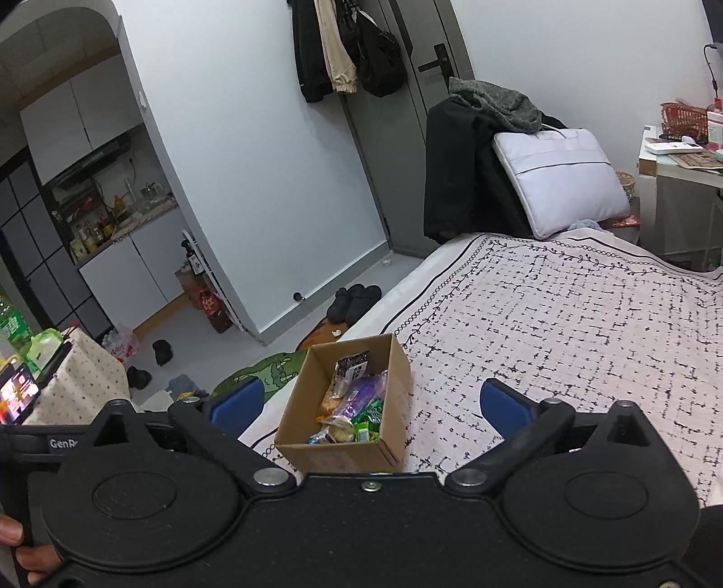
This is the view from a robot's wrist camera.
Question: So how far is the point at (628, 239) from the point at (612, 305) in inches? Format: JSON
Answer: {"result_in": 12.4}

Question: Which is farther from the spot the photo was taken from, the point at (156, 173) or the point at (306, 192)? Format: JSON
Answer: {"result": "point at (156, 173)"}

Question: Distance, the point at (427, 416) to the point at (156, 173) in inches? Format: JSON
Answer: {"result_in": 113.5}

Question: I'd like the distance from the camera to the point at (612, 305). (Unit: inches) Format: JSON
Answer: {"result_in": 18.9}

Question: Estimate depth: the point at (156, 244). (Unit: inches) Format: JSON
Answer: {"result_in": 81.4}

Question: From where this photo was taken, how far away is the point at (628, 239) in inches? Format: JSON
Answer: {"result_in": 25.5}

Question: The point at (518, 278) is how far from the camera in inches? Format: JSON
Answer: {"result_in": 25.0}

